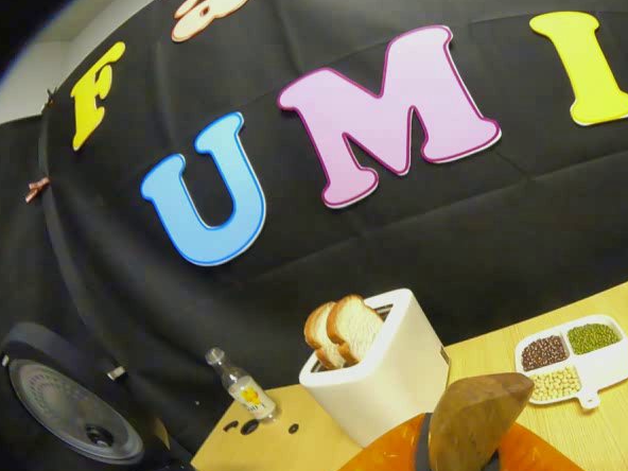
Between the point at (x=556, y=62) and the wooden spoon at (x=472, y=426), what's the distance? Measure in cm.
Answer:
71.7 cm
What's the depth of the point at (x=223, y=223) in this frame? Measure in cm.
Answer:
72.6 cm
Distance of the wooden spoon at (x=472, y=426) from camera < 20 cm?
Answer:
Yes
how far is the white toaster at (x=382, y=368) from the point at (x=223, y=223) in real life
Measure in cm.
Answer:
51.0 cm
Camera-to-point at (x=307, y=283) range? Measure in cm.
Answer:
69.5 cm
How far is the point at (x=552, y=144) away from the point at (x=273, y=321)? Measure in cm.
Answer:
71.1 cm
